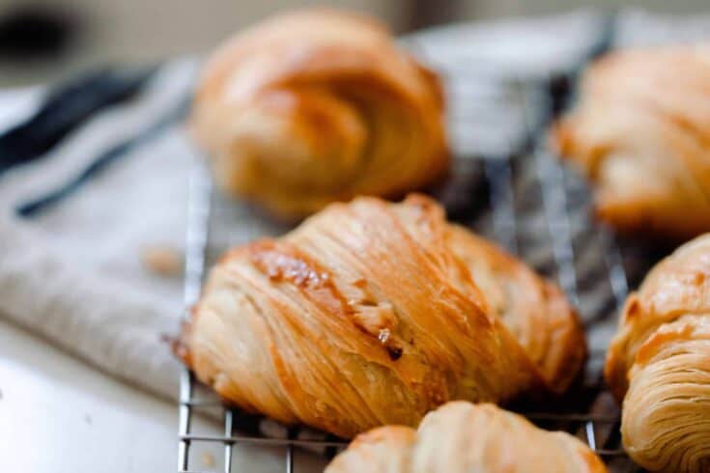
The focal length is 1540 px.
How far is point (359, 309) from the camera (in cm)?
40.9
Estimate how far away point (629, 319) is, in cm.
42.1
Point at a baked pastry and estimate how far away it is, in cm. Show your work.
Pixel: (372, 322)
Edges: (189, 322), (578, 325)
Size in the image = √((578 − 189)² + (325 − 322)²) = 389 px
Actual size ≈ 10.5 cm
Distance from the camera = focal length × actual size / size in the image = 1540 × 10.5 / 389 = 41.6 cm
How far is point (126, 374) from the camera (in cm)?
45.3
